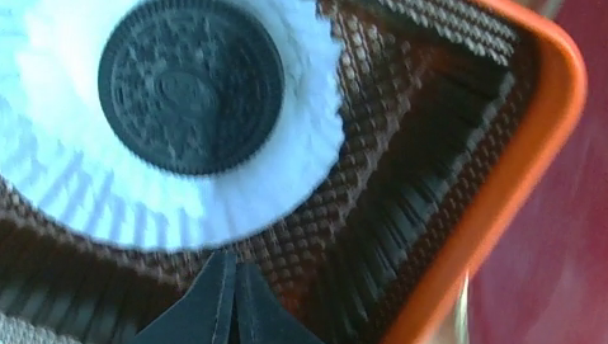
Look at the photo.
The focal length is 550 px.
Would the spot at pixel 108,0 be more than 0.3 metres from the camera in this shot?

no

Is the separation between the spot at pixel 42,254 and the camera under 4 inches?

no

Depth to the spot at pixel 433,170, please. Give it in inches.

about 5.5 inches

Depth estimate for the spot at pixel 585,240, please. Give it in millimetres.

about 168 millimetres

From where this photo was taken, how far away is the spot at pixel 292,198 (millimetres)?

about 150 millimetres

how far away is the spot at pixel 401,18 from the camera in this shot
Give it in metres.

about 0.131 metres

